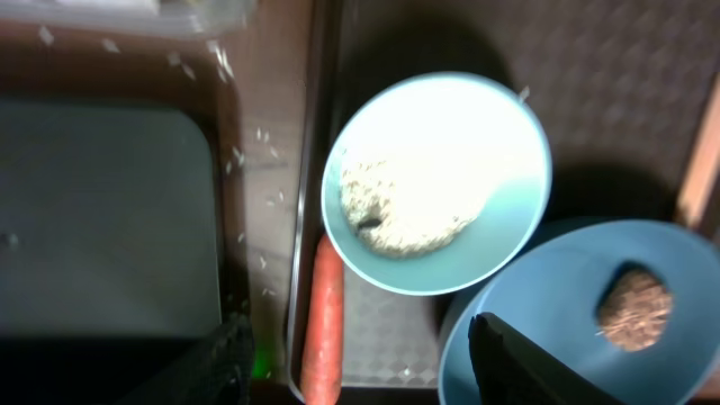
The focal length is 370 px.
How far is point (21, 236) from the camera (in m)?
0.222
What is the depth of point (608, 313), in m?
0.275
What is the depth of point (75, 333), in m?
0.251
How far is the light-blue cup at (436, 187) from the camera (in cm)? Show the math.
Real size ≈ 12.2 cm
Edge pixels: (436, 73), (436, 294)
Size in pixels = 294 - 73 = 221 px
Depth = focal length · real size / size in pixels = 370 · 12.2 / 221 = 20.4 cm
